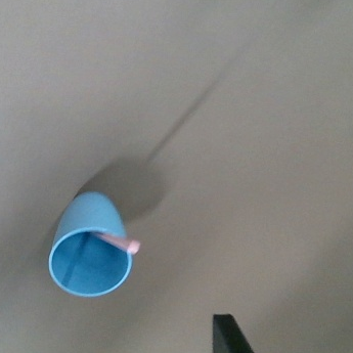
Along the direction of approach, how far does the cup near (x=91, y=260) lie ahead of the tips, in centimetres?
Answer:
26.1 cm
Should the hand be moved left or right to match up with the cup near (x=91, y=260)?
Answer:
left
